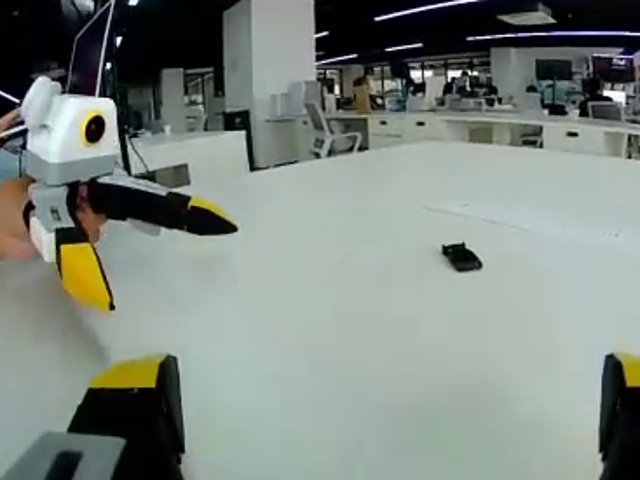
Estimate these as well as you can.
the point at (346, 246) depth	33 cm
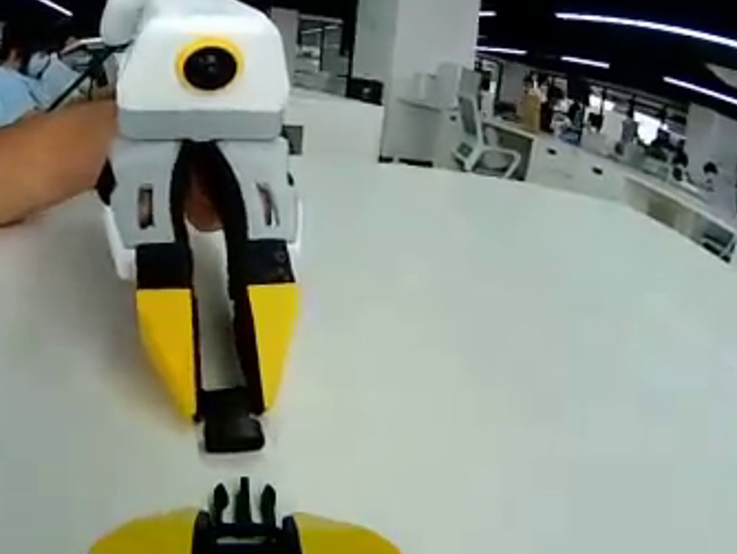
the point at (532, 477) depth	18 cm
